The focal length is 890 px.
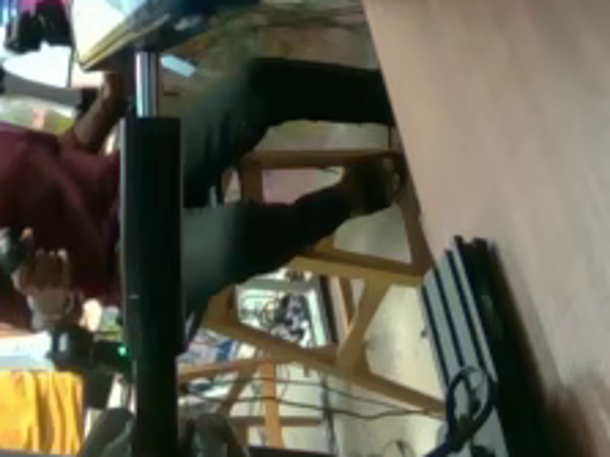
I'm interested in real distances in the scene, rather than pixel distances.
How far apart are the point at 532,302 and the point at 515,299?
1.6 cm

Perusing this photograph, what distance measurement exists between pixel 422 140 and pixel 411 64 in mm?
70

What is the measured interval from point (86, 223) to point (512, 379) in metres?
1.36

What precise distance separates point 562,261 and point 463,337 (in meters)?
0.08

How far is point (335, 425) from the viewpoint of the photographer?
262.4 cm

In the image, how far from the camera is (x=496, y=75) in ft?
1.88

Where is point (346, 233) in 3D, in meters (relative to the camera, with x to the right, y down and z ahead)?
(0.094, 0.009, 2.272)

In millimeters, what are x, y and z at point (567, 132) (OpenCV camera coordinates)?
(138, -53, 496)

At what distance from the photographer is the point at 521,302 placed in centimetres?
52.9

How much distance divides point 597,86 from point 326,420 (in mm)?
2230

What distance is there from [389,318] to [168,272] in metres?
2.38

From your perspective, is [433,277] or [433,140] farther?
[433,140]

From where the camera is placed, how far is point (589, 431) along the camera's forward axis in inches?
18.31

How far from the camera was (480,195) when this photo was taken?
22.85 inches

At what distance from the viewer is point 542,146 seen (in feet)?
1.70

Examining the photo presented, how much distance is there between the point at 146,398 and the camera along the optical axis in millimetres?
87

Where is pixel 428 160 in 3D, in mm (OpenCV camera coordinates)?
(86, -51, 657)

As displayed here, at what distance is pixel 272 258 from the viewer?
1.65m

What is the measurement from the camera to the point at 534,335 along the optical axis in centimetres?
51.5
